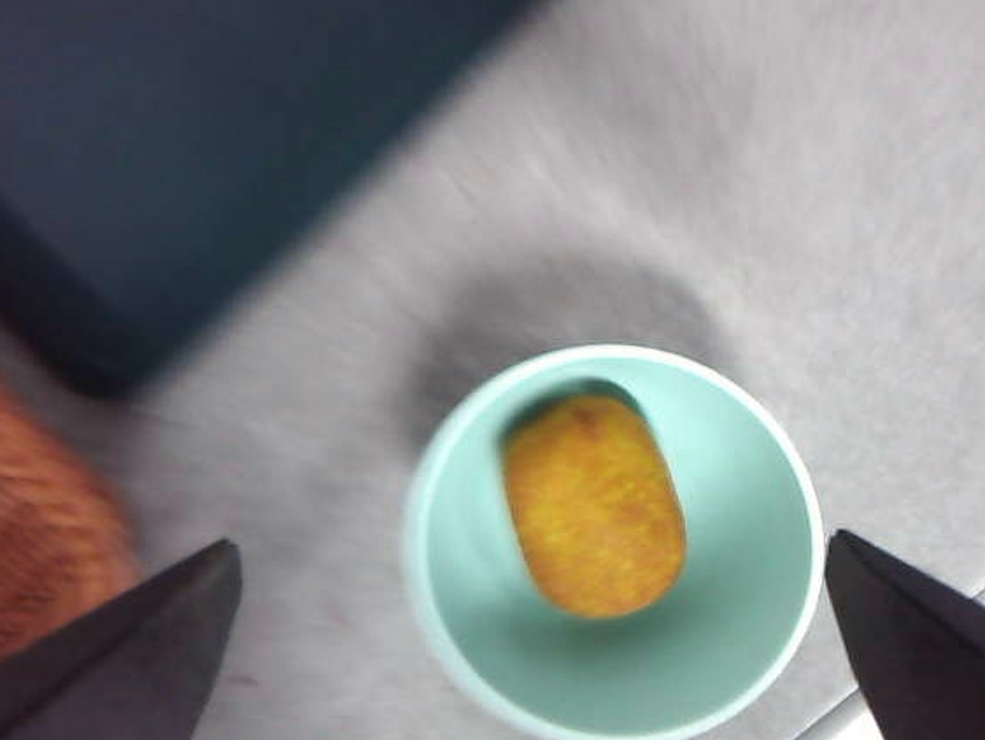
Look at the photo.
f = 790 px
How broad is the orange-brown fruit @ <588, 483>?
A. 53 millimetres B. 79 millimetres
A
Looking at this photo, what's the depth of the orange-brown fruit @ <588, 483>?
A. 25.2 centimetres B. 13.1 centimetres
A
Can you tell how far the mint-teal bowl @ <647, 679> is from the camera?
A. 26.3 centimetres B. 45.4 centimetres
A
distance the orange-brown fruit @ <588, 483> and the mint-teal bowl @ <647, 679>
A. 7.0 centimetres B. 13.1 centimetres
A
